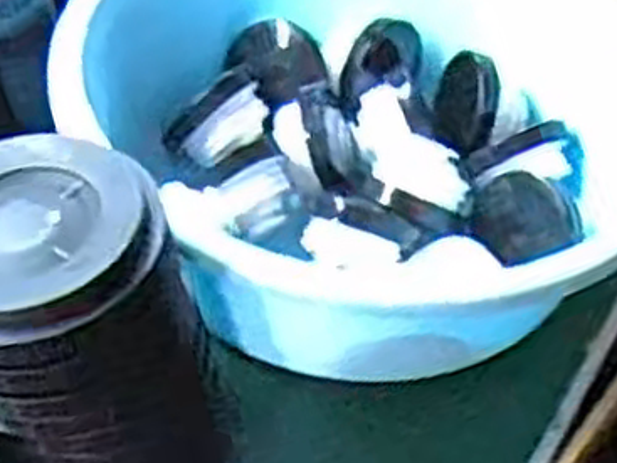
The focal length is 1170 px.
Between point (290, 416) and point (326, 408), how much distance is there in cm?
2.6

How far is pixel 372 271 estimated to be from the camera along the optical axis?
712 mm

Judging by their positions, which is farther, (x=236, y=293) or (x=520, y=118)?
(x=520, y=118)

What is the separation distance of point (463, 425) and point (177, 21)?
32.8 centimetres

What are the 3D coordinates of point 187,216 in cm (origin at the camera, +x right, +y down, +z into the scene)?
(-7.1, -0.9, 68.8)

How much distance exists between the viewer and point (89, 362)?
0.605 meters

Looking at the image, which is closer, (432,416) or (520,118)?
(432,416)

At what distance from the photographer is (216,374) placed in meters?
0.652

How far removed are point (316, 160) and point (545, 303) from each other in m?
0.182

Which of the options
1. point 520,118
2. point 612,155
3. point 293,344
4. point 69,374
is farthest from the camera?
point 520,118

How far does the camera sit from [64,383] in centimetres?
59.9

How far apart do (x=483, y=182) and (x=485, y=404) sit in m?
0.157

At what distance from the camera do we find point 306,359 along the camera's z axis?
26.11 inches

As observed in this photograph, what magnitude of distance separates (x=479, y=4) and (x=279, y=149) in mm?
200

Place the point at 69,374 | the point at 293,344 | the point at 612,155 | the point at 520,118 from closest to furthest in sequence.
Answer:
the point at 69,374, the point at 293,344, the point at 612,155, the point at 520,118

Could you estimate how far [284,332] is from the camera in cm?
65.3

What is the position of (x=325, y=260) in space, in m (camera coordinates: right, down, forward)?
(0.010, 0.018, 0.720)

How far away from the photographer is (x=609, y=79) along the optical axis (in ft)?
2.569

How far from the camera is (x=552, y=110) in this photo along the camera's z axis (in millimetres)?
822

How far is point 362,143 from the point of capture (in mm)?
802

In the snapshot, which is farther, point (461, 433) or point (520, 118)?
point (520, 118)

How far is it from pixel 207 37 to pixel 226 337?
25.0 cm

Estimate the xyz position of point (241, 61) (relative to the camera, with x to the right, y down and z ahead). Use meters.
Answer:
(-0.047, -0.119, 0.825)
